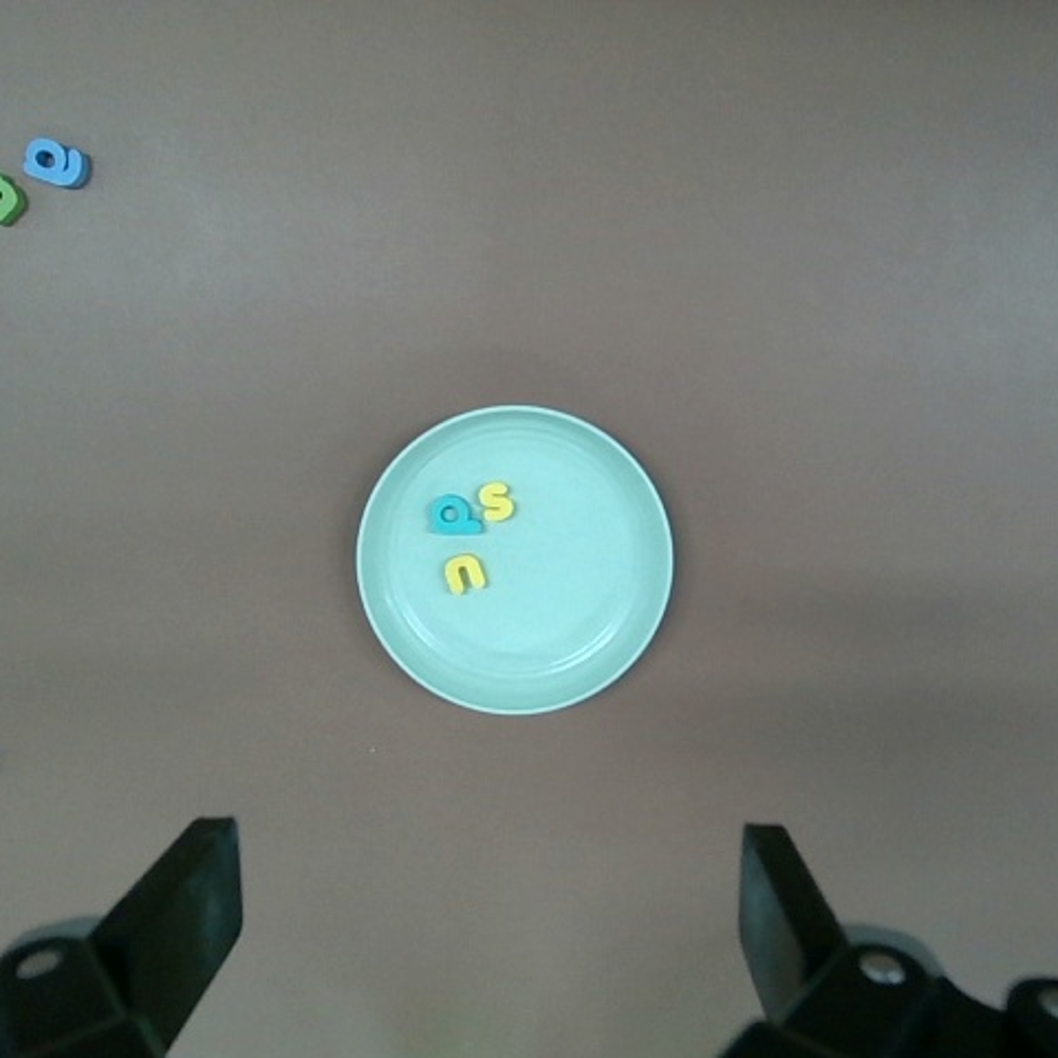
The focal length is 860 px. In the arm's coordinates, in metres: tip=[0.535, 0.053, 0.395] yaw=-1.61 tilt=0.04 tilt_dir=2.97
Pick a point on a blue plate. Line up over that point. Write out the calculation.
Blue plate: at (565, 611)
Where the gripper would land: (534, 532)
Gap right in the image ≈ 0.019 m
Gap up in the image ≈ -0.052 m
Image right, in the arm's axes = (cos(yaw), sin(yaw)) = (cos(-1.61), sin(-1.61)) = (-0.039, -0.999)
Image up, in the arm's axes = (-sin(yaw), cos(yaw)) = (0.999, -0.039)
Move = gap right · image right + gap up · image up = 0.019 · (-0.039, -0.999) + (-0.052) · (0.999, -0.039) = (-0.053, -0.017) m
New position = tip + move = (0.535, 0.053) + (-0.053, -0.017) = (0.482, 0.036) m
Distance to move = √((-0.053)² + (-0.017)²) = 0.056 m
Lined up before the move (within 0.02 m)? 0.056 ≥ 0.02, so no
